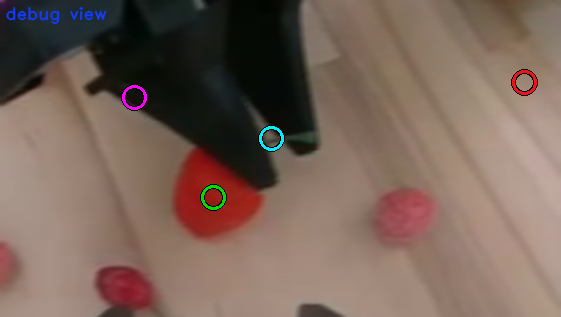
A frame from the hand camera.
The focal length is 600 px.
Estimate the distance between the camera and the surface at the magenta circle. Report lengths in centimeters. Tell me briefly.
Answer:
I'd estimate 23.4 centimeters.
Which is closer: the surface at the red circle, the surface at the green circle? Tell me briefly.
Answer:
The surface at the green circle is closer.
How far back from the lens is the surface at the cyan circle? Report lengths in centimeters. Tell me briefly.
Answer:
Maybe 30.5 centimeters.
